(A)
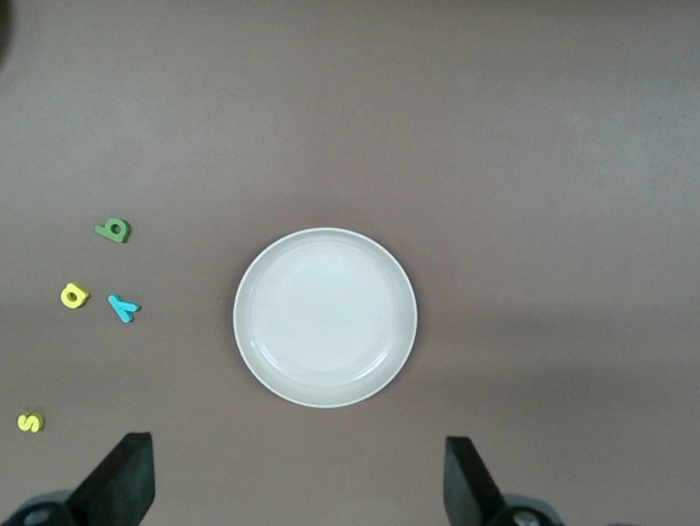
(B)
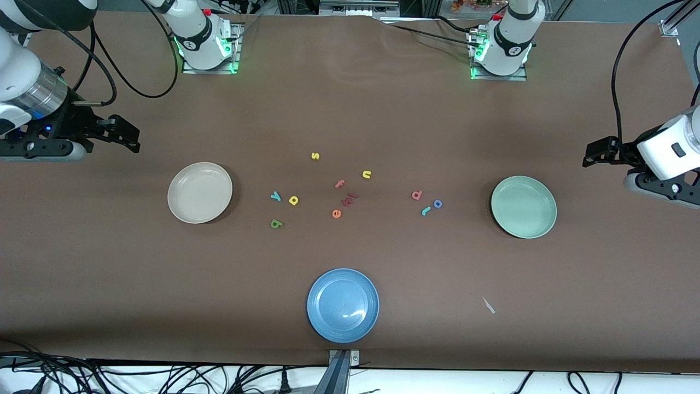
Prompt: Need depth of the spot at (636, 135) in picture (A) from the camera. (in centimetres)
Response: 54.4 cm

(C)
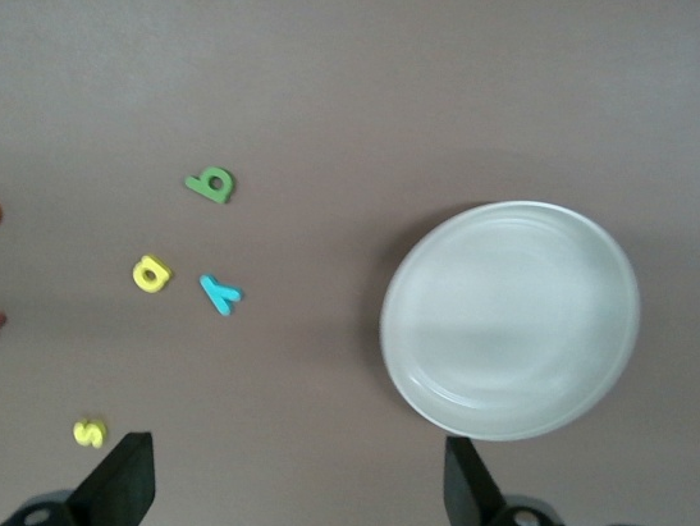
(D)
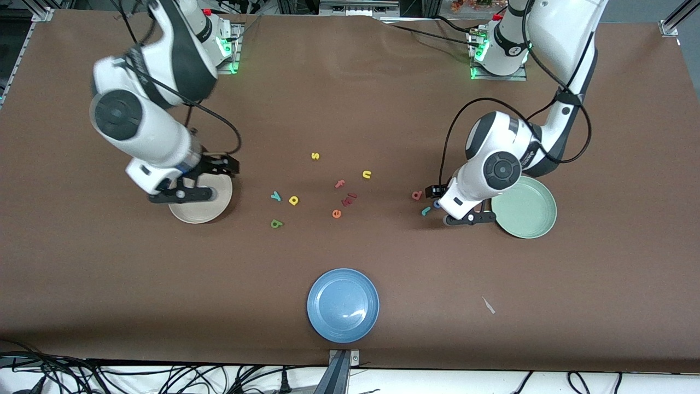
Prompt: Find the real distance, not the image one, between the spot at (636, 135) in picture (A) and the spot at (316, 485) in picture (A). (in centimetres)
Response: 53.6 cm

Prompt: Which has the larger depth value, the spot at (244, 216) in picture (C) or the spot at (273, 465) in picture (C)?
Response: The spot at (273, 465) in picture (C)

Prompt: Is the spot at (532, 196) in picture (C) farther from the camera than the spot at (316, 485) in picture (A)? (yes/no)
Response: No

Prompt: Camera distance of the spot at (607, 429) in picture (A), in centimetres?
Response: 58.0 cm

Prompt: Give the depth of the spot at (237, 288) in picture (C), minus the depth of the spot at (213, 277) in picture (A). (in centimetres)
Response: -15.2 cm

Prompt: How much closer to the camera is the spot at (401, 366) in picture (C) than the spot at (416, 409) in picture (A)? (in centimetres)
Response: 17.1 cm

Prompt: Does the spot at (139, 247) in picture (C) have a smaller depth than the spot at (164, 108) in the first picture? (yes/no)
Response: Yes

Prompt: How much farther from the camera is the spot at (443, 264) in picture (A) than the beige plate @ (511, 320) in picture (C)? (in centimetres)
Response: 14.9 cm

